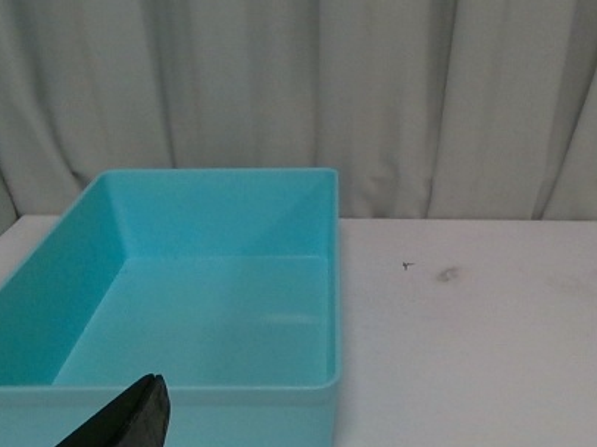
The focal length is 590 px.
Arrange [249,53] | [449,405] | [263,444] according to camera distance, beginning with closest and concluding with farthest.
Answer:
[263,444] → [449,405] → [249,53]

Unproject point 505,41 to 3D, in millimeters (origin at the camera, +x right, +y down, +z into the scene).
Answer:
(204, -179, 573)

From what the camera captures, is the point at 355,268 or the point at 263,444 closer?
the point at 263,444

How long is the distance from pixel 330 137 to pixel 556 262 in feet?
0.930

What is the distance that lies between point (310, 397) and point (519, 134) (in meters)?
0.415

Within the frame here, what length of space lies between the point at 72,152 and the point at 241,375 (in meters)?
0.348

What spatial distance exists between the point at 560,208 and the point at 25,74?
595mm

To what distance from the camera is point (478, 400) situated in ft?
1.443

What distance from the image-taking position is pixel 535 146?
2.025 ft

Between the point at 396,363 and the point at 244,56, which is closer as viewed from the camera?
the point at 396,363

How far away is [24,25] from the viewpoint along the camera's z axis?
2.005 ft

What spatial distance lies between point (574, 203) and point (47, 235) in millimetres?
544

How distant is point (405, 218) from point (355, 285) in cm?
14.6

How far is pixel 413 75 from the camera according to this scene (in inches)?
23.51

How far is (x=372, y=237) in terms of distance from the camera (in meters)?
0.689

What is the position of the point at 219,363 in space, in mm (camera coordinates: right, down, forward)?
(-65, 117, 488)

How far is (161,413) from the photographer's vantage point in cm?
9.9

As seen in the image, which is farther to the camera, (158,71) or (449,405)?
(158,71)

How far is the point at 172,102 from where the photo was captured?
63.1 centimetres

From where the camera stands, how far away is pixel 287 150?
64.1 centimetres

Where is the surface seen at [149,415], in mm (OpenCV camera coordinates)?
(-24, 30, 93)

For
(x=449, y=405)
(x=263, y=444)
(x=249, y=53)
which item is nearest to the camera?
(x=263, y=444)

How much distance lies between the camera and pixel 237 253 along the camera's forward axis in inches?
24.86
